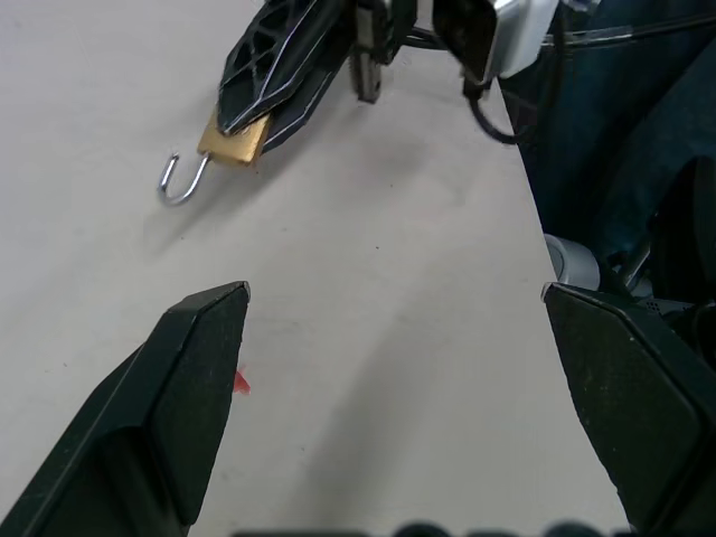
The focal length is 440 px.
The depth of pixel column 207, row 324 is 7.8cm.
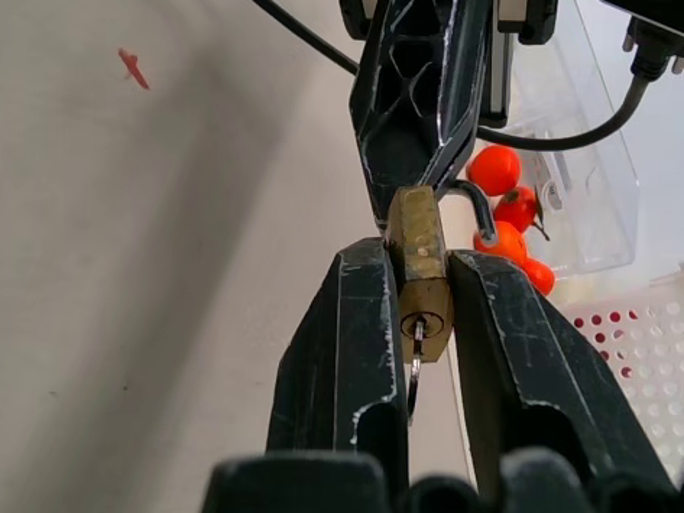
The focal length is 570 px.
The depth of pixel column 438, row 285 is 9.1cm.
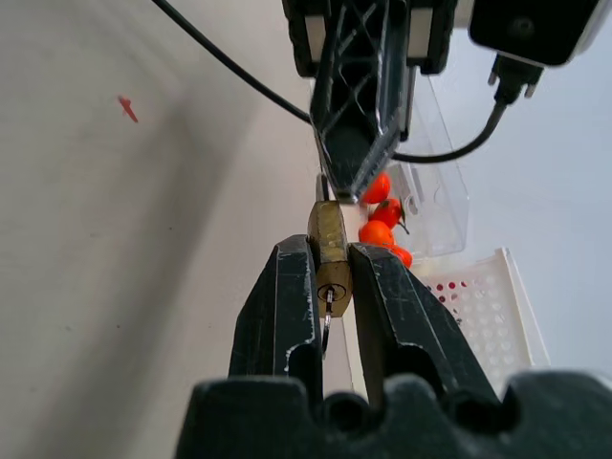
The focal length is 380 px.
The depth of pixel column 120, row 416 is 15.1cm.
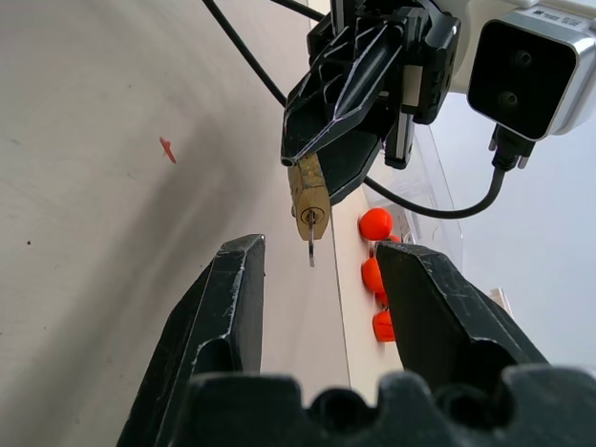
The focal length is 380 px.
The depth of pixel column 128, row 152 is 17.9cm.
